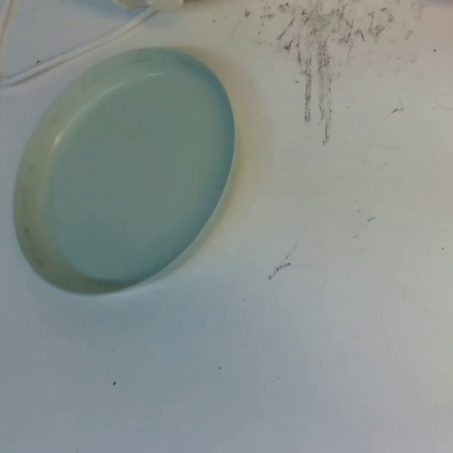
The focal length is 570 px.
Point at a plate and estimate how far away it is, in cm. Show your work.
Pixel: (129, 158)
Opposite edges: (65, 289), (183, 53)
Size in the image = √((183 − 65)² + (289 − 53)²) = 264 px
Physical size ≈ 18.4 cm
Depth = focal length × physical size ÷ size in the image = 570 × 18.4 ÷ 264 = 39.7 cm
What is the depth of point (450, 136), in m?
0.33
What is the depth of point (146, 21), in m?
0.45
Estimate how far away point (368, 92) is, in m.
0.36
